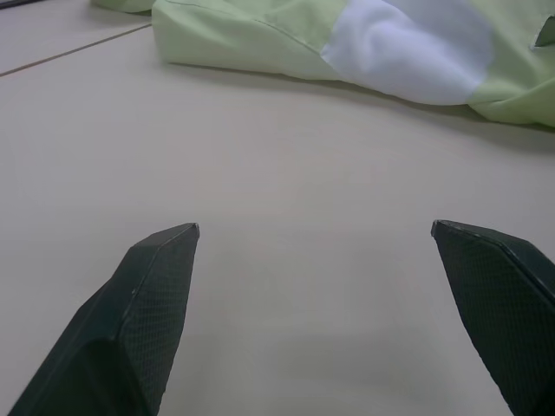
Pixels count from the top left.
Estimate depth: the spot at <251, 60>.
23.8 cm
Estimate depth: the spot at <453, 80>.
19.5 cm
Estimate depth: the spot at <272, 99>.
22.3 cm
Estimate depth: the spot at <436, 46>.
20.7 cm
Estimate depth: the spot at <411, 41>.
21.0 cm
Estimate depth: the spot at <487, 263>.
7.5 cm
